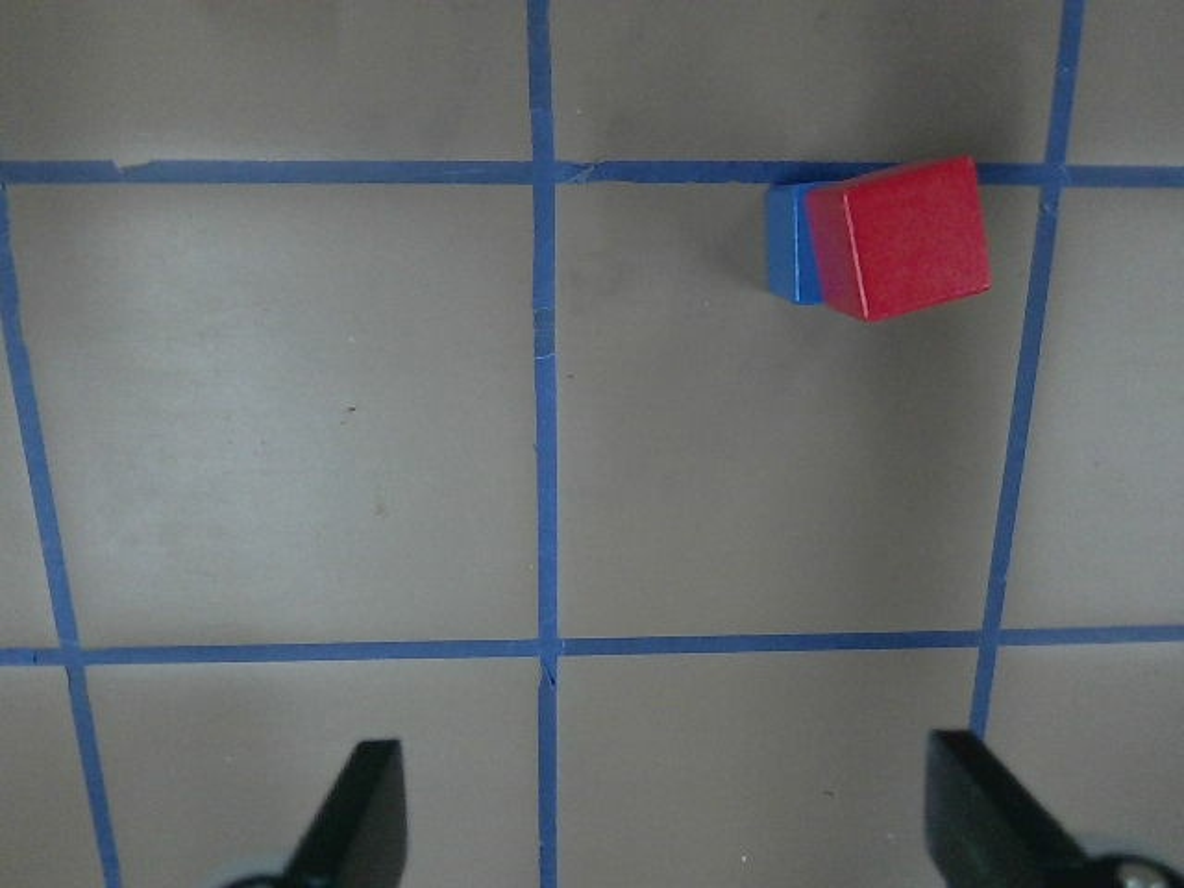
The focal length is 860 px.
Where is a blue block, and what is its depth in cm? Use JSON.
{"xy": [787, 230], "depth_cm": 36.5}
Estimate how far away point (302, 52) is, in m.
0.370
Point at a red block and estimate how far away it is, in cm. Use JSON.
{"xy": [898, 232], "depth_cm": 30.8}
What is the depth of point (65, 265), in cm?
39.1
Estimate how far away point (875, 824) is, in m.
0.500
